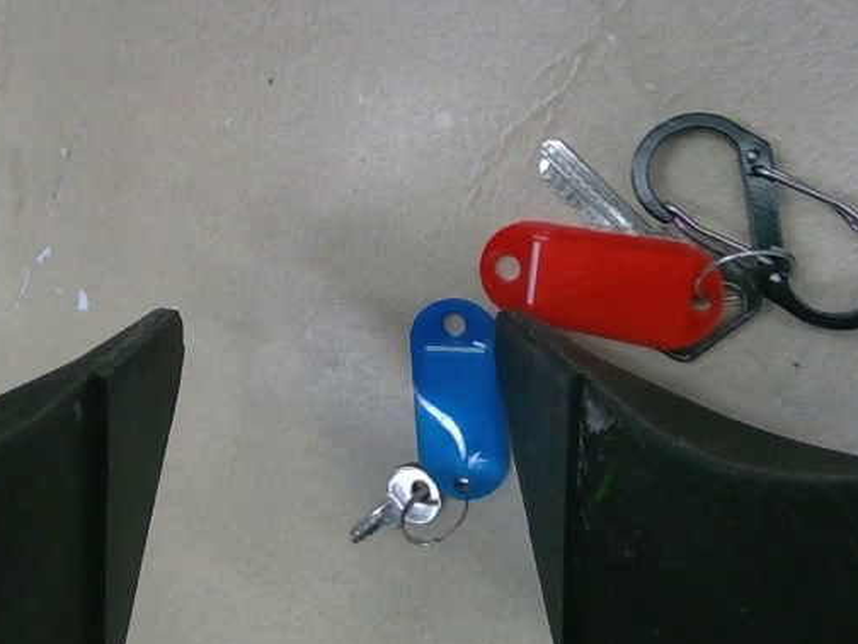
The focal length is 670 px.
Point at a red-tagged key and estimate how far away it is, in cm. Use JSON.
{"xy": [591, 281], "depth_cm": 13.8}
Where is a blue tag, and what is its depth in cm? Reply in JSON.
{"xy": [462, 435], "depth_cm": 15.7}
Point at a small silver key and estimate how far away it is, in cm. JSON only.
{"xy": [406, 481], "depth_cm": 17.0}
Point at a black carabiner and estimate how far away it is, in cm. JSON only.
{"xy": [761, 174], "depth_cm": 12.0}
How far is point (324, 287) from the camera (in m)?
0.174
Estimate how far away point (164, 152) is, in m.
0.192
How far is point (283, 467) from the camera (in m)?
0.189
